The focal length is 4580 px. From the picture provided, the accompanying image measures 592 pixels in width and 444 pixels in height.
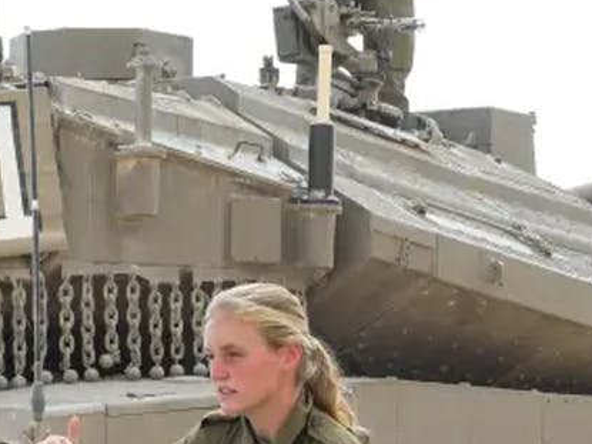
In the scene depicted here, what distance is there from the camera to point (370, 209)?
16.9 m

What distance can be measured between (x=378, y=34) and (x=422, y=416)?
5.88 metres

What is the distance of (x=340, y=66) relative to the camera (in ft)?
71.2

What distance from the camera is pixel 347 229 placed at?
16.9 meters

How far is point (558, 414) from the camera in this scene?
717 inches

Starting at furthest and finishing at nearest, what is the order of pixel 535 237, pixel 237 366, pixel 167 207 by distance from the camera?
1. pixel 535 237
2. pixel 167 207
3. pixel 237 366

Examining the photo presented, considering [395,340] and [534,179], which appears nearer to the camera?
[395,340]

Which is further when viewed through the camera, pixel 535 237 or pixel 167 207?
pixel 535 237

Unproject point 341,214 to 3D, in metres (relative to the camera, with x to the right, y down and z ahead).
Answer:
(0.17, -0.03, 16.93)

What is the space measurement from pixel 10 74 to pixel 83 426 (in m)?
1.95

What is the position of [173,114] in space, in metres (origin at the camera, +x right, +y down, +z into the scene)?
(-0.45, -0.39, 16.69)

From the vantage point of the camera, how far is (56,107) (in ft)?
50.9

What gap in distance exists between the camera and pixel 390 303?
1737 centimetres

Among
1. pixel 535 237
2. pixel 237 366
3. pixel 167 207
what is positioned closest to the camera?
pixel 237 366

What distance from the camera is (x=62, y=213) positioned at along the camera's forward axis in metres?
15.2

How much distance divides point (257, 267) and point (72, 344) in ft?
3.12

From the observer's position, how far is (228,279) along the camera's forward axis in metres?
16.3

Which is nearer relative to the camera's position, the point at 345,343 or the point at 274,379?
the point at 274,379

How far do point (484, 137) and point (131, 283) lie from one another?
7619mm

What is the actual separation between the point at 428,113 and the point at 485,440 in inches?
261

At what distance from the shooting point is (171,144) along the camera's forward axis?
1609 centimetres

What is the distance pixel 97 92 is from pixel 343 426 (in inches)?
283

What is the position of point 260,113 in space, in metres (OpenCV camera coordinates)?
(-0.14, -0.43, 18.31)
